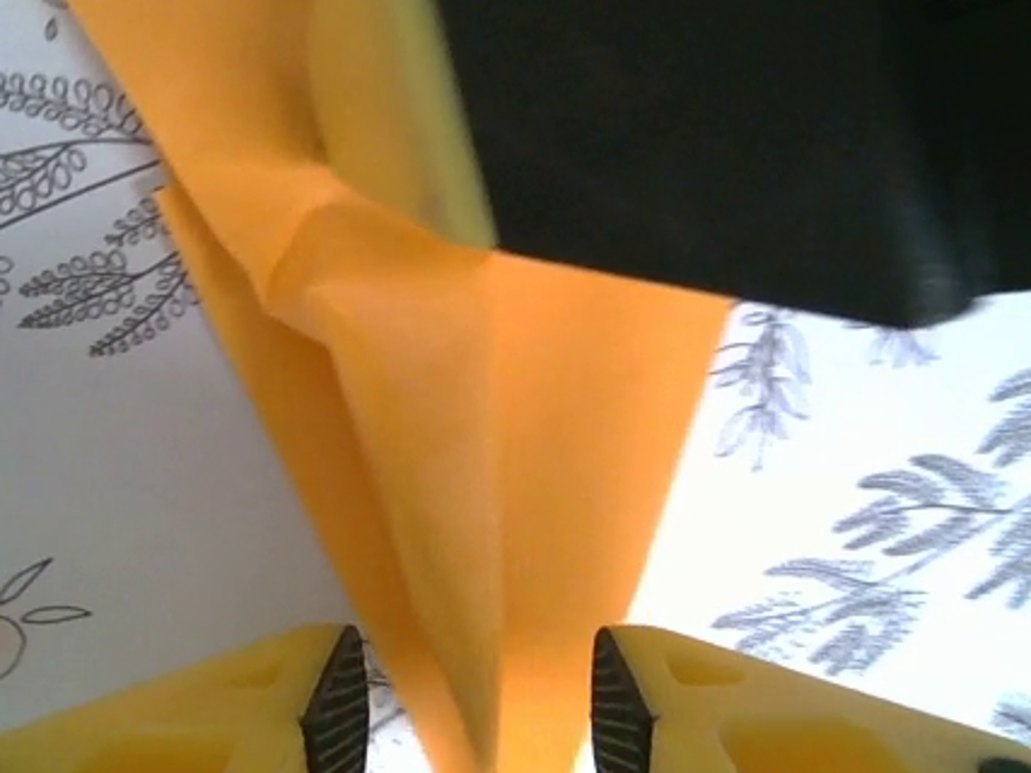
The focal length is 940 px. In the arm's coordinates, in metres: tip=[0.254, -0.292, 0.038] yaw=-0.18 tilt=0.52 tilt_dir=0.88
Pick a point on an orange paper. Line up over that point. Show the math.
Orange paper: at (479, 411)
Going straight down, the gripper lands at: (435, 609)
Offset right in the picture ≈ 0.006 m
Offset up in the picture ≈ 0.023 m
Picture right, in the arm's axes = (cos(yaw), sin(yaw)) = (cos(-0.18), sin(-0.18)) = (0.984, -0.179)
Picture up, in the arm's axes = (-sin(yaw), cos(yaw)) = (0.179, 0.984)
Move = offset right · picture right + offset up · picture up = 0.006 · (0.984, -0.179) + 0.023 · (0.179, 0.984) = (0.010, 0.022) m
New position = tip + move = (0.254, -0.292) + (0.010, 0.022) = (0.264, -0.270) m
Length of the move = √(0.010² + 0.022²) = 0.024 m
Lined up already (within 0.02 m)? 0.024 ≥ 0.02, so no
